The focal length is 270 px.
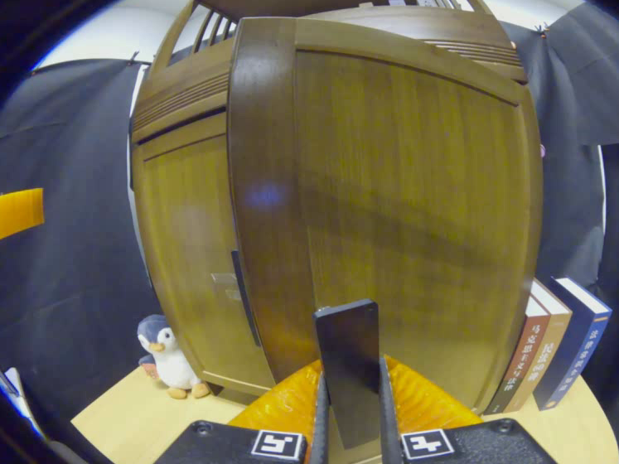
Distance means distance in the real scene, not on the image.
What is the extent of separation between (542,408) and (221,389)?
72.1cm

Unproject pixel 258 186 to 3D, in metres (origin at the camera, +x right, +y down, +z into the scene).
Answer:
(-0.028, -0.028, 0.140)

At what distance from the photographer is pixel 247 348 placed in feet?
1.237

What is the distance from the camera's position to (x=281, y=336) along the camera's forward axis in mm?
152

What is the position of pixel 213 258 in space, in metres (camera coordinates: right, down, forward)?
(-0.133, 0.037, 0.348)

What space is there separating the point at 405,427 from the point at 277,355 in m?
0.105

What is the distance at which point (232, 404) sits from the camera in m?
0.451

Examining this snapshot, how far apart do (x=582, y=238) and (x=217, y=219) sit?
1100 mm

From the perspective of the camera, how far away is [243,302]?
13.29 inches

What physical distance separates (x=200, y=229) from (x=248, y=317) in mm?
152

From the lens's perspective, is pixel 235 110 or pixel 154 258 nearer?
pixel 235 110

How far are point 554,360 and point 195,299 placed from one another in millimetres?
650

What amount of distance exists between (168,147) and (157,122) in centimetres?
6.6

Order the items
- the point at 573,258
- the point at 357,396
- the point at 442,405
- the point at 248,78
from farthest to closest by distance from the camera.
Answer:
1. the point at 573,258
2. the point at 248,78
3. the point at 357,396
4. the point at 442,405

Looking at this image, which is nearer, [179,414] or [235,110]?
[235,110]

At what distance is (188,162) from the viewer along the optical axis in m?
0.329

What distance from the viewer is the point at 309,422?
2.83 inches

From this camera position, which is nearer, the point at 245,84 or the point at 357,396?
the point at 357,396

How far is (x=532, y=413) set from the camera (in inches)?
10.49

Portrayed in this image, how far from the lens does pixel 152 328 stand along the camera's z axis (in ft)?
1.545

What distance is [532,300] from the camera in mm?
305

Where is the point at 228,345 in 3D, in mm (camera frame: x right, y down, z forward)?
(-142, 207, 391)

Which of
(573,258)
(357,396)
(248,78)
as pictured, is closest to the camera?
(357,396)
